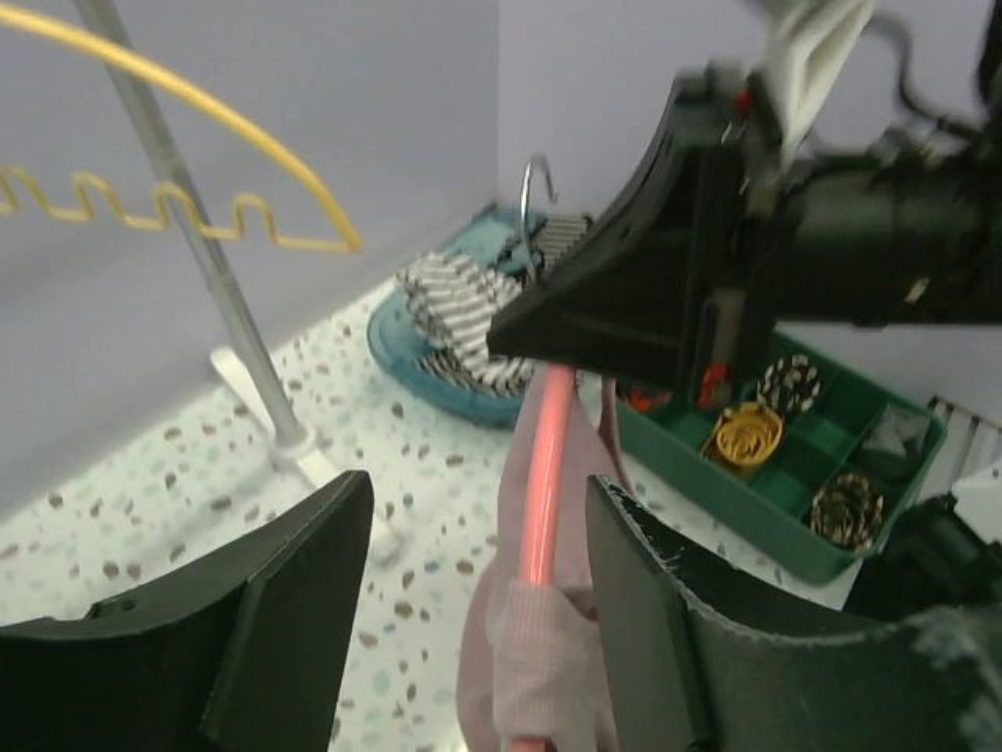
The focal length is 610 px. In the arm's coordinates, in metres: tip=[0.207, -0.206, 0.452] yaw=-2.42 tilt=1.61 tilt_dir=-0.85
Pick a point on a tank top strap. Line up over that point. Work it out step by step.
Tank top strap: at (551, 666)
Spot straight below the gripper: below the image
Error right in the image ≈ 0.021 m
Error up in the image ≈ -0.020 m, ignoring height (the point only appears above the landing spot because of the viewpoint)
Image right, in the arm's axes = (cos(yaw), sin(yaw)) = (cos(-2.42), sin(-2.42)) = (-0.751, -0.661)
Image up, in the arm's axes = (-sin(yaw), cos(yaw)) = (0.661, -0.751)
Move = error right × image right + error up × image up = 0.021 × (-0.751, -0.661) + (-0.020) × (0.661, -0.751) = (-0.029, 0.001) m
Goal = tip + move = (0.207, -0.206) + (-0.029, 0.001) = (0.178, -0.205) m
Distance to move = √((-0.029)² + 0.001²) = 0.029 m
Lined up before the move (within 0.02 m)? 0.029 ≥ 0.02, so no
